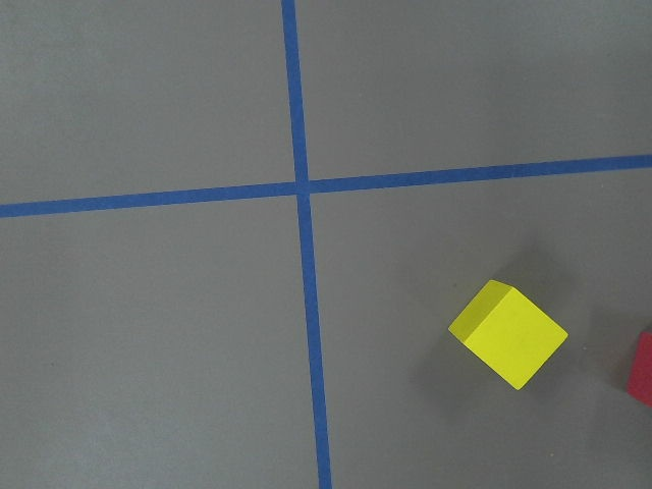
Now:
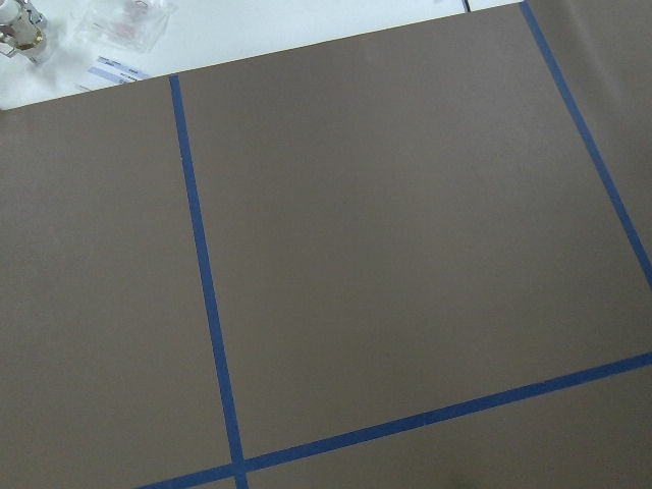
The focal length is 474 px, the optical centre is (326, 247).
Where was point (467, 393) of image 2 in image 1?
[569, 150]
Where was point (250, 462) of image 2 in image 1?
[315, 183]
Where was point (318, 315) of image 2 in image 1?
[415, 33]
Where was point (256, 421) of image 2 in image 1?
[326, 142]
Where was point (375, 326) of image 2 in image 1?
[480, 57]
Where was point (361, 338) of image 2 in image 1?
[461, 69]
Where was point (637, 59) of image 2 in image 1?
out of view
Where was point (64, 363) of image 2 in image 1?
[113, 44]
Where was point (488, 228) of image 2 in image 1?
out of view
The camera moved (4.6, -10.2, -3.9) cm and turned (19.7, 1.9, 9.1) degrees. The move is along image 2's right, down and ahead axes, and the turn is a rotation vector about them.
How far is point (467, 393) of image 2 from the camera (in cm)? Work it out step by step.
Same point in image 1: (569, 150)
Lens distortion: small
Corrected for the turn = (569, 150) rotated by (-19.7, -1.9, -9.1) degrees = (539, 280)
Shift in y = 280 − 393 = -113 px
Pixels from centre = 280 − 247 = 33 px
Depth = (focal length × move down − pixels from centre × move ahead) / shift = (474 × (-10.2) − 33 × (-3.9)) / (-113) = (-4834.8 − (-128.7)) / (-113) = -4706.1 / (-113) = 41.6 cm
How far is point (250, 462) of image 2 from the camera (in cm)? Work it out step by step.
Same point in image 1: (315, 183)
Lens distortion: small
Corrected for the turn = (315, 183) rotated by (-19.7, -1.9, -9.1) degrees = (302, 351)
Shift in y = 351 − 462 = -111 px
Pixels from centre = 351 − 247 = 104 px
Depth = (focal length × move down − pixels from centre × move ahead) / shift = (474 × (-10.2) − 104 × (-3.9)) / (-111) = (-4834.8 − (-405.6)) / (-111) = -4429.2 / (-111) = 39.9 cm
